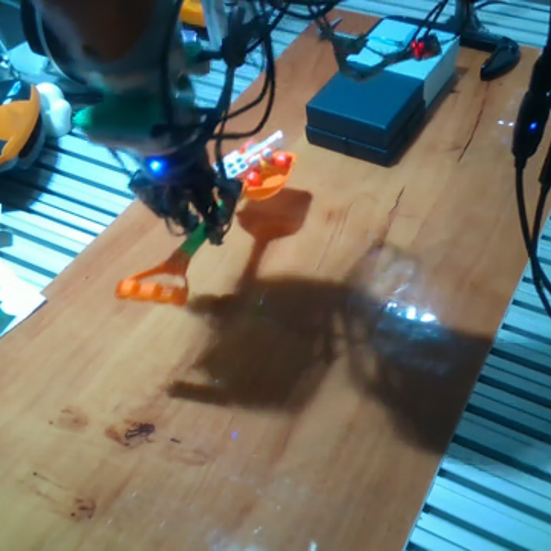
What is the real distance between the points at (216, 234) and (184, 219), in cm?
4.2
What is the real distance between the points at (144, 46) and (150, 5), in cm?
3.8
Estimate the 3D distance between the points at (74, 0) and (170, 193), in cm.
27.0
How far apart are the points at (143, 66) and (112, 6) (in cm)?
6.9
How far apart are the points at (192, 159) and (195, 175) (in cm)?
2.0
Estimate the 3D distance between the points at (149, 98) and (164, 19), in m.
0.088
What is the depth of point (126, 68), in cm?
62.4
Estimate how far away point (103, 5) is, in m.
0.564
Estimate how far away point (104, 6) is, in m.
0.565
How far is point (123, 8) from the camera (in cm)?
57.4
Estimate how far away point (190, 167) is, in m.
0.750
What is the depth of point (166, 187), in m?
0.790
